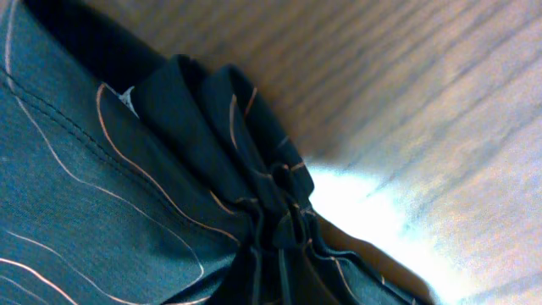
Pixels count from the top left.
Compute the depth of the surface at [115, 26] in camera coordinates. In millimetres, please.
75 mm
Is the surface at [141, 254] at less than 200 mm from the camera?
yes
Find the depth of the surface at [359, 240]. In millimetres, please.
99 mm
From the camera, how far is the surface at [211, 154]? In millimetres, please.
86 mm
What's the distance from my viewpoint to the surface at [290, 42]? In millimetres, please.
77 mm
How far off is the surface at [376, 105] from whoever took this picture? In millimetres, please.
83 mm
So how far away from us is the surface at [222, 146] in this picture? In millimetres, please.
85 mm
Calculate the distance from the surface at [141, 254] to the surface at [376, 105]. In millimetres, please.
96 mm
